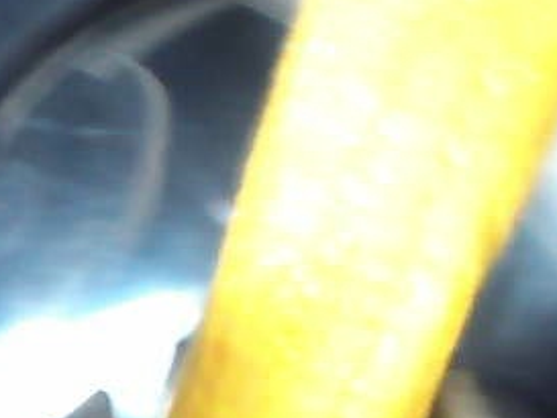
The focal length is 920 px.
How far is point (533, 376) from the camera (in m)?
0.177
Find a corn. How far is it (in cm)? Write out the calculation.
Position in the image: (392, 257)
Edge pixels: (226, 224), (463, 325)
Span in pixels = √((463 - 226)² + (325 - 224)²) = 258 px
Actual span ≈ 3.1 cm
Depth = focal length · actual span / span in pixels = 920 · 3.1 / 258 = 11.1 cm
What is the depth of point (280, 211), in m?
0.108
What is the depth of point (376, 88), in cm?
10.7
